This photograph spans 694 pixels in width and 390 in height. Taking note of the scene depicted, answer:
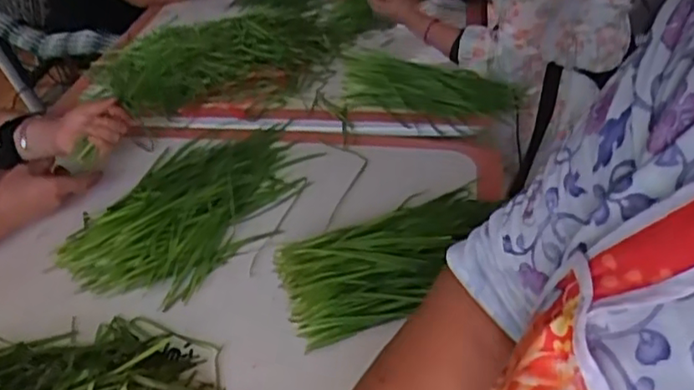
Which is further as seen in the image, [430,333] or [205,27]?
[205,27]

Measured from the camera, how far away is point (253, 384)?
0.669 meters

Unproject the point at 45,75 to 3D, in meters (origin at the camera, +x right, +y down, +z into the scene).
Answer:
(-0.883, -0.349, 1.824)

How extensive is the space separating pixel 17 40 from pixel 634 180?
70.39 inches

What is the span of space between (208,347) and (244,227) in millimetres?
203

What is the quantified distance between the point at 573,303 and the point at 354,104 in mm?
890

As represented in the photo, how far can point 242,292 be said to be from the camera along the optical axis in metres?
0.771

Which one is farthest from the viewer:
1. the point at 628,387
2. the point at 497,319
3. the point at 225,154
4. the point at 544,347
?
the point at 225,154

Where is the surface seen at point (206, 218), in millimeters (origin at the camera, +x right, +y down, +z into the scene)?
(-190, 32, 845)

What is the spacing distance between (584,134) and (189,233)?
625mm

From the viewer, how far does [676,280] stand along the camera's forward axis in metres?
0.207

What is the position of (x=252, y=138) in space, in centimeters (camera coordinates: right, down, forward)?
(-15.8, -9.4, 103.8)

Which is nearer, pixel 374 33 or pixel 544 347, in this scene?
pixel 544 347

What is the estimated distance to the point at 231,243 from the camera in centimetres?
82.9

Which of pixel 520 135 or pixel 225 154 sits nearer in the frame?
pixel 225 154

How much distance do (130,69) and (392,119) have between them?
0.575m

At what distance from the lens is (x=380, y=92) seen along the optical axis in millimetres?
1081

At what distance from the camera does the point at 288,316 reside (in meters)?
0.710

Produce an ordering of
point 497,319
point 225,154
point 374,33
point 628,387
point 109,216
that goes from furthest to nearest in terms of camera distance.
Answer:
point 374,33 > point 225,154 > point 109,216 > point 497,319 > point 628,387

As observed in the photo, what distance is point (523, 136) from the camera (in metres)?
1.319

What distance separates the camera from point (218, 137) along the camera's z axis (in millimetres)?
1064

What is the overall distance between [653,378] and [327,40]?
3.556 feet

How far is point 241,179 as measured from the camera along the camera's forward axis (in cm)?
92.6
